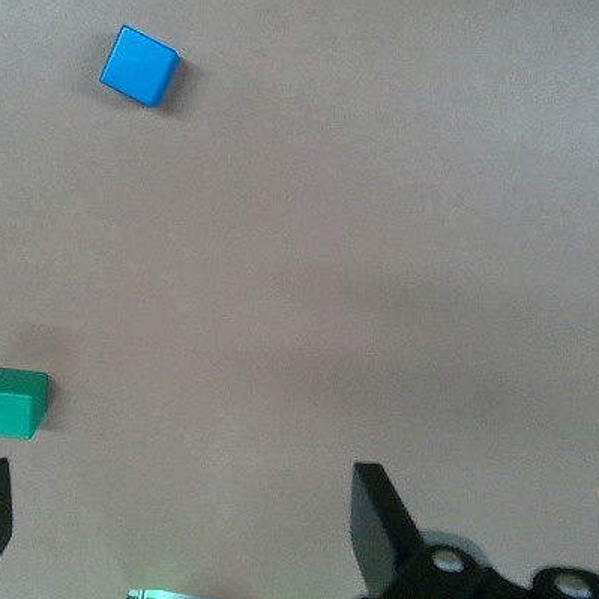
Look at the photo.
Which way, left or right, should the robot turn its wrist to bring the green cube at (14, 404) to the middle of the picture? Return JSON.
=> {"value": "left"}
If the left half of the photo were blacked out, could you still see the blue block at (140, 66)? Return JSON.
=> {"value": "no"}
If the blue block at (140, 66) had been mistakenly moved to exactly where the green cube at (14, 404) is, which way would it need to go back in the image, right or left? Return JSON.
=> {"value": "right"}
